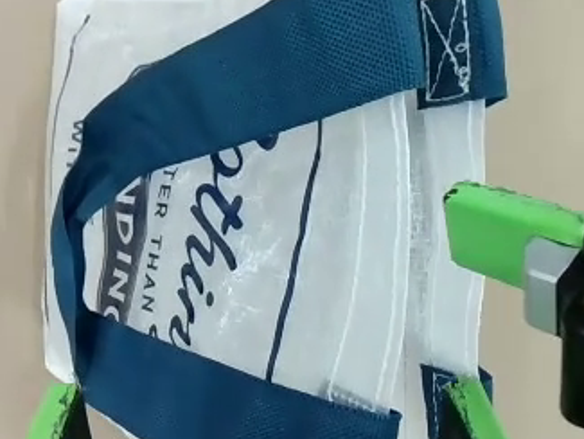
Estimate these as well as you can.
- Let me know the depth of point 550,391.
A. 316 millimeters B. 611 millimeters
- B
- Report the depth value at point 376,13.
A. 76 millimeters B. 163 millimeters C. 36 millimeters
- B
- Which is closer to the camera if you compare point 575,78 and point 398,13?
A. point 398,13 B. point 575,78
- A
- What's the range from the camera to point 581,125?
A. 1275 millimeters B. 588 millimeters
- B
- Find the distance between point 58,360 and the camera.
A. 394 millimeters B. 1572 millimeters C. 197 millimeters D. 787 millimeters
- A
